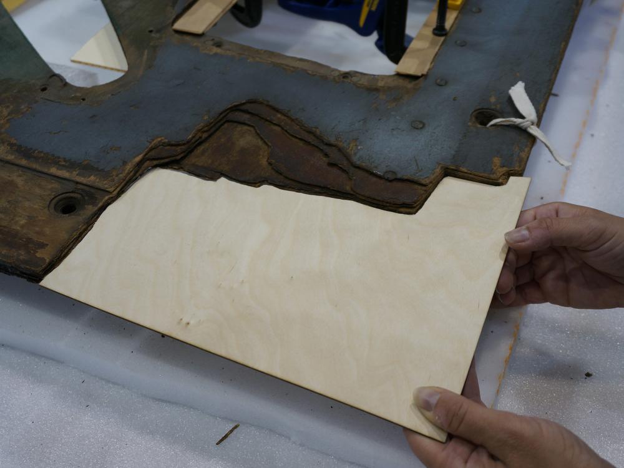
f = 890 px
Prompt: Need depth of the white cloth tie from the camera. No need to be exact.
Response: Around 639 mm.

